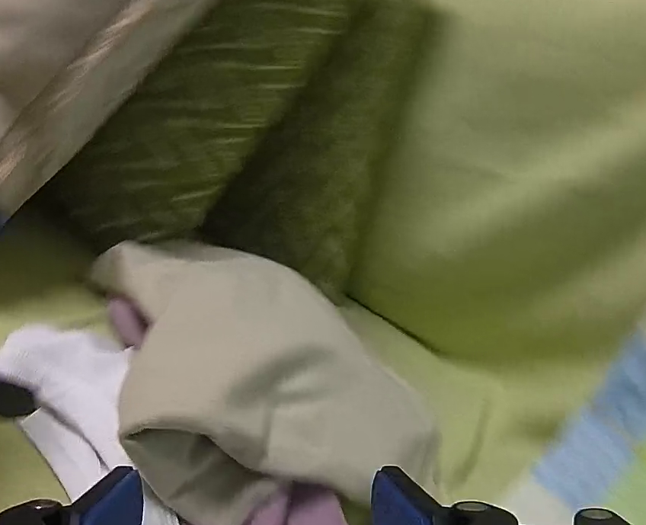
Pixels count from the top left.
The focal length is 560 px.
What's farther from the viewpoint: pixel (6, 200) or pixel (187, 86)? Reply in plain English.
Ranking pixel (6, 200) and pixel (187, 86) by depth, the farther comes out as pixel (187, 86).
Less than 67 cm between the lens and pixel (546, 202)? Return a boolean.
True
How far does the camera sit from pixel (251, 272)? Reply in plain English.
Pixel (251, 272) is at a depth of 39.3 cm.
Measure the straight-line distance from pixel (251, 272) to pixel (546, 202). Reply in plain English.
The straight-line distance between pixel (251, 272) and pixel (546, 202) is 27.9 cm.
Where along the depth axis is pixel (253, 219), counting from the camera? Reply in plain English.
The depth at pixel (253, 219) is 55.5 cm.
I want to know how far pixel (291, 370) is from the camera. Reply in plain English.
The distance between the lens and pixel (291, 370) is 31.3 cm.
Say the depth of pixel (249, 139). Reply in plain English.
The photo places pixel (249, 139) at a depth of 48.0 cm.
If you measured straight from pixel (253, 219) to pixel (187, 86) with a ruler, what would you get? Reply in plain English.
Going straight from pixel (253, 219) to pixel (187, 86) covers 15.7 cm.
